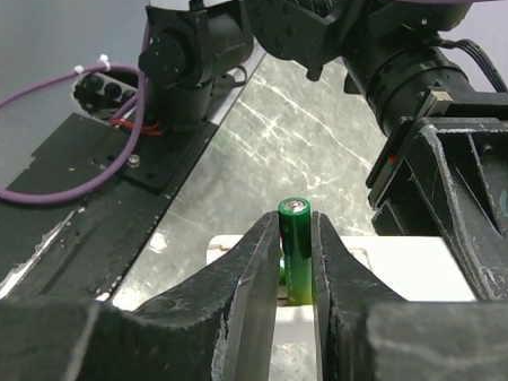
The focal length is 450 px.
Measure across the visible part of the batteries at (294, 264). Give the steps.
Actual span ≈ 3.7 cm
Endpoints: (294, 197), (295, 304)
Span in the image = √((295 − 294)² + (304 − 197)²) = 107 px
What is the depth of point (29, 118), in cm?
41.4
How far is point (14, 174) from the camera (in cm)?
37.1
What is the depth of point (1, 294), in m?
0.31
